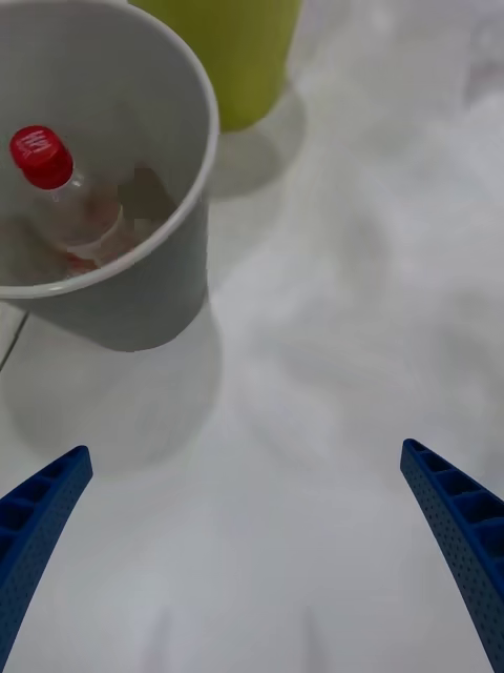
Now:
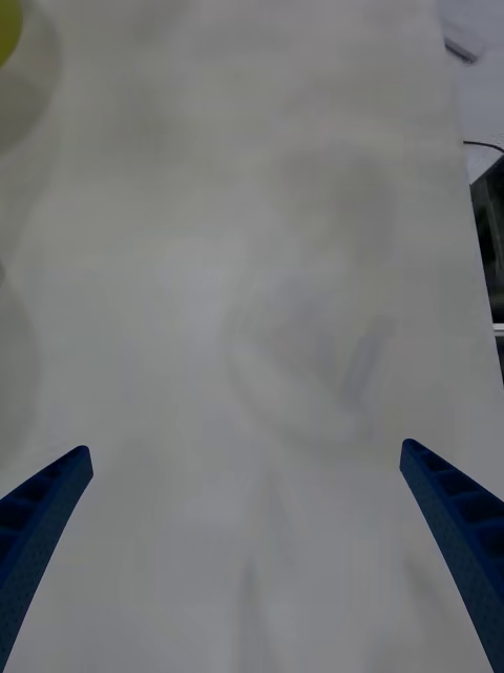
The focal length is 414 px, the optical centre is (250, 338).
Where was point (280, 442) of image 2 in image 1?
[394, 527]
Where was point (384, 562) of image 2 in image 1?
[449, 658]
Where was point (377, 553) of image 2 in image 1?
[445, 648]
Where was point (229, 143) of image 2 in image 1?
[421, 270]
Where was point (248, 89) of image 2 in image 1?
[447, 232]
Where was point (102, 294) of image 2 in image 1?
[286, 352]
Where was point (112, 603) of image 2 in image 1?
[222, 608]
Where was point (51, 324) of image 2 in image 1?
[238, 359]
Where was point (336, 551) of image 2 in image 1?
[413, 633]
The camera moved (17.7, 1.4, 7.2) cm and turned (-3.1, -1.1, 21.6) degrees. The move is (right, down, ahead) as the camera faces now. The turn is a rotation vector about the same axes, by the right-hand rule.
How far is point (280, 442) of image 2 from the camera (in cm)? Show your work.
Same point in image 1: (394, 527)
Lens distortion: small
Corrected for the turn = (394, 527) rotated by (3.1, 1.1, -21.6) degrees = (455, 436)
Shift in x = 455 − 280 = 175 px
Pixels from centre = 455 − 250 = 205 px
Depth = (focal length × move right − pixels from centre × move ahead) / shift = (414 × 17.7 − 205 × 7.2) / 175 = (7327.8 − 1476) / 175 = 5851.8 / 175 = 33.4 cm
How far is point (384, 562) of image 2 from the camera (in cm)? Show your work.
Same point in image 1: (449, 658)
Lens distortion: small
Corrected for the turn = (449, 658) rotated by (3.1, 1.1, -21.6) degrees = (550, 534)
Shift in x = 550 − 384 = 166 px
Pixels from centre = 550 − 250 = 300 px
Depth = (focal length × move right − pixels from centre × move ahead) / shift = (414 × 17.7 − 300 × 7.2) / 166 = (7327.8 − 2160) / 166 = 5167.8 / 166 = 31.1 cm
